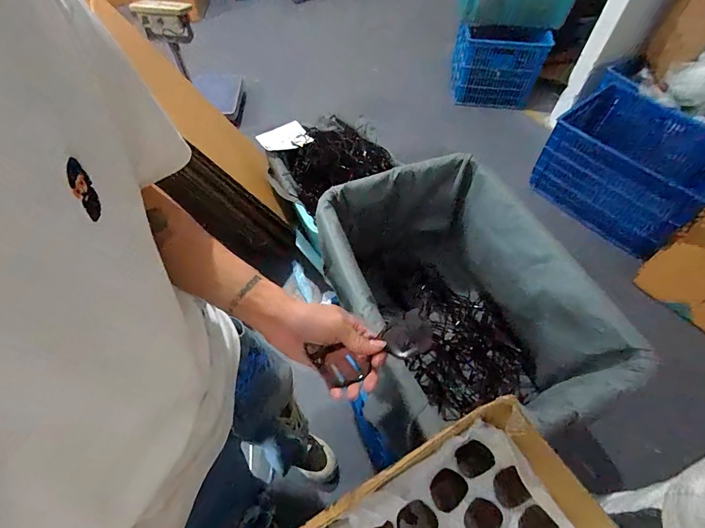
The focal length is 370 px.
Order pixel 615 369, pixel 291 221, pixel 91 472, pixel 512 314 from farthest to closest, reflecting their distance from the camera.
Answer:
pixel 291 221 → pixel 512 314 → pixel 615 369 → pixel 91 472

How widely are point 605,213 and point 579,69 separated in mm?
1249

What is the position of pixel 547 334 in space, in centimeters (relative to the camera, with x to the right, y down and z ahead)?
(46.1, 16.6, 86.8)

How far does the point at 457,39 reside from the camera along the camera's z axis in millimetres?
2054

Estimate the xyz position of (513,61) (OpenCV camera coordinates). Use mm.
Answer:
(858, -1079, 1959)

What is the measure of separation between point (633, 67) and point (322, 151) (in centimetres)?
200.8

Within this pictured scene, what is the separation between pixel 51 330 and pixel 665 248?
1925 millimetres

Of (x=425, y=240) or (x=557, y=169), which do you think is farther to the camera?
(x=557, y=169)

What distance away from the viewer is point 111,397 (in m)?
0.252

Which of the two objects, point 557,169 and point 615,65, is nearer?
point 557,169

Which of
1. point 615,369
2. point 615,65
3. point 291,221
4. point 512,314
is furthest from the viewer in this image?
point 615,65

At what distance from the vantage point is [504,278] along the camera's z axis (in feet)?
3.024

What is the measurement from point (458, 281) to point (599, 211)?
1.035 m

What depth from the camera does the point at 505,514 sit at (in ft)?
1.477

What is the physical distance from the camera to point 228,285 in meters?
0.400

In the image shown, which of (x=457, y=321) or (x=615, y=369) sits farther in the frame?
(x=457, y=321)

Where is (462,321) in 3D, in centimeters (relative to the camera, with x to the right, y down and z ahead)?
(29.7, 15.7, 99.7)

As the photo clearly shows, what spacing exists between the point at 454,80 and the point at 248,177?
4.976 ft

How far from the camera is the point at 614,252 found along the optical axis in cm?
161.4

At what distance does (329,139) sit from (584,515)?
4.247 feet

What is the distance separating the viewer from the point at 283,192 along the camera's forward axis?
1.397m

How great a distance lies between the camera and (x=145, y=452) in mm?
288

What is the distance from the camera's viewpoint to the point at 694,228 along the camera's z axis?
4.711ft
